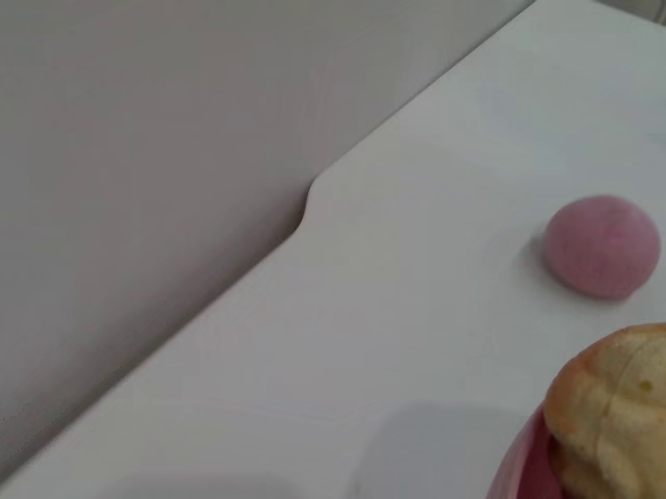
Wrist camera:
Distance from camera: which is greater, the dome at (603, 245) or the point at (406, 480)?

dome at (603, 245)

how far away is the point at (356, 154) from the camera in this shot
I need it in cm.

48.2

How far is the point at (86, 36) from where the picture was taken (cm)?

26.0

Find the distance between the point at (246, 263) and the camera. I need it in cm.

44.2

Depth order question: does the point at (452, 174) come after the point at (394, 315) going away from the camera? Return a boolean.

true

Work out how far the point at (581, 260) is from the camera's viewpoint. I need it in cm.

38.1

